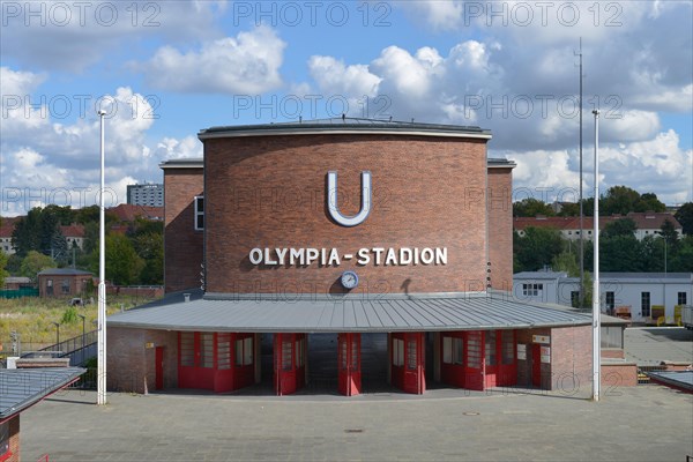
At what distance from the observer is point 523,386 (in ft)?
115

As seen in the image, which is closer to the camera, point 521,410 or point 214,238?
point 521,410

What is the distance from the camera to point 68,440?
83.0ft

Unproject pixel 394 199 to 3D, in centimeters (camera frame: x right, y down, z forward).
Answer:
(212, -141, 3600)

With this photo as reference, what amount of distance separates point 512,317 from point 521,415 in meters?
5.11

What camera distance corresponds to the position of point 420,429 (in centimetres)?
2717

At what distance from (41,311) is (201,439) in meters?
51.9

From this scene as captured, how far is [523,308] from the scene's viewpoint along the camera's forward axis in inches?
1396

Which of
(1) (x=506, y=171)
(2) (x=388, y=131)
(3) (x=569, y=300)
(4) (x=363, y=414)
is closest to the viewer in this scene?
(4) (x=363, y=414)

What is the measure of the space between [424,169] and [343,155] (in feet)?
12.2

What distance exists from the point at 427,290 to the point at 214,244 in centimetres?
997

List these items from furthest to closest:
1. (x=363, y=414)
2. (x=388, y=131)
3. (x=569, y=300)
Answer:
1. (x=569, y=300)
2. (x=388, y=131)
3. (x=363, y=414)

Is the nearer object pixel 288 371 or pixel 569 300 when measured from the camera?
pixel 288 371

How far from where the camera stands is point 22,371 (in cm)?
1817

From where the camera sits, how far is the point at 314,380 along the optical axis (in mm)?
36969

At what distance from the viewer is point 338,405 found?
31219 mm

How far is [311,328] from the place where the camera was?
31.0 m

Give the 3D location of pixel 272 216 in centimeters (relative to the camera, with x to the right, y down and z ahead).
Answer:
(-330, -64, 3603)

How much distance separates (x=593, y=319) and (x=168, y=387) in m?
17.9

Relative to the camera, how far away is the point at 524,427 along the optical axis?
27.2 m

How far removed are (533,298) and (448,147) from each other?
1332 inches

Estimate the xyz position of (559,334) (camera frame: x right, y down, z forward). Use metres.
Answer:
(8.80, 4.27, 33.56)

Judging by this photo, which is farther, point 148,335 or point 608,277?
point 608,277
